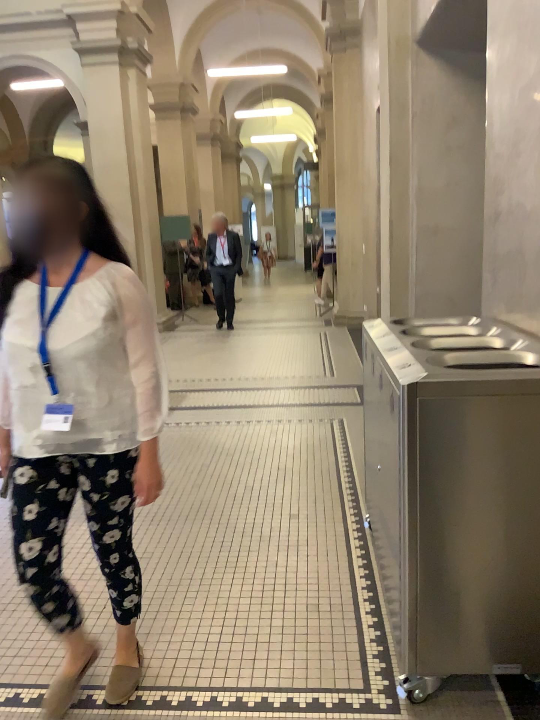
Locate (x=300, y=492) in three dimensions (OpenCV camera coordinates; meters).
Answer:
(0.18, 0.78, 3.33)

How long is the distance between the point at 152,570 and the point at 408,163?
3.51 meters

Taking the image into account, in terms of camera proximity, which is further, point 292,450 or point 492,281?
point 292,450

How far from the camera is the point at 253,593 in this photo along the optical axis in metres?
2.40

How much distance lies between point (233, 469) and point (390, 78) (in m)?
3.29

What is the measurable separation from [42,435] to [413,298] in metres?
3.64

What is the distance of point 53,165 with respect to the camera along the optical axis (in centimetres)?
158

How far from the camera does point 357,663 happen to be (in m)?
1.97

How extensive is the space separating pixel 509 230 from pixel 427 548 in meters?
1.41

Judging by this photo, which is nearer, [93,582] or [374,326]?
[93,582]

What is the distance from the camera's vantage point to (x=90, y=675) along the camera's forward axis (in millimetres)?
1956

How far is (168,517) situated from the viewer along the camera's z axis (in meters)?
3.08

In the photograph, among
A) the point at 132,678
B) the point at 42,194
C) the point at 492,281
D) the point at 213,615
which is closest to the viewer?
the point at 42,194

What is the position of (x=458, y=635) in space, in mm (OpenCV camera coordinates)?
(549, 821, 1730)

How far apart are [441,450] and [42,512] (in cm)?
115

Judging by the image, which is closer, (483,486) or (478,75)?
(483,486)

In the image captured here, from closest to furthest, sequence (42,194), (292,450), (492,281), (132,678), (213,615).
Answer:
(42,194) → (132,678) → (213,615) → (492,281) → (292,450)

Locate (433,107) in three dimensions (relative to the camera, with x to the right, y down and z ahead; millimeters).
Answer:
(1203, -1795, 4375)

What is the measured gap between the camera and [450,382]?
1.54m

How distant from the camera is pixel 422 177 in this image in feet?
14.9

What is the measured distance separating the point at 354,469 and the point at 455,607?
6.14 feet

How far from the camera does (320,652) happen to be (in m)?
2.03

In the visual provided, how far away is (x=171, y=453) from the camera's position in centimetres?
409
